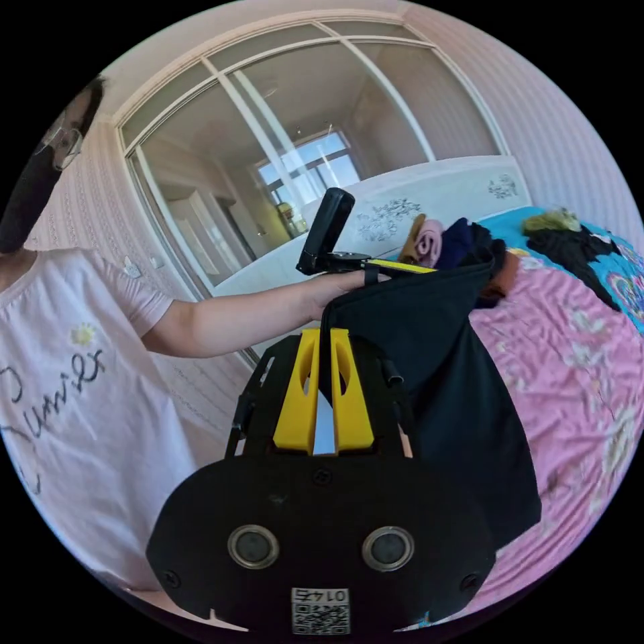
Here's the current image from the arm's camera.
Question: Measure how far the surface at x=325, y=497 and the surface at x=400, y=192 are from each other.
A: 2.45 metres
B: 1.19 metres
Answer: B

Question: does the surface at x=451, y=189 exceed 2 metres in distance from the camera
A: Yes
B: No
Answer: B

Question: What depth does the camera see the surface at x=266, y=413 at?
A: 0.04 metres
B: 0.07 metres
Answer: B

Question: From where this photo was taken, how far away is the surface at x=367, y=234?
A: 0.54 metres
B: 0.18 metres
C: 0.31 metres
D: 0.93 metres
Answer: D

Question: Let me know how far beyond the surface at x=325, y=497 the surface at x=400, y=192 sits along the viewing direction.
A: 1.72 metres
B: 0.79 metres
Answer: B

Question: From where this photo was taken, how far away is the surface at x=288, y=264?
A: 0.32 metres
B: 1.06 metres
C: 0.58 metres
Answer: B

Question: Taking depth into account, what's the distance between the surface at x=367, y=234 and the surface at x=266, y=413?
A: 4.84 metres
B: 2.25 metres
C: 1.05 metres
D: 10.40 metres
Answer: C

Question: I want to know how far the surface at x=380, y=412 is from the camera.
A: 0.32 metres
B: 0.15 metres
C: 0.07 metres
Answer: C

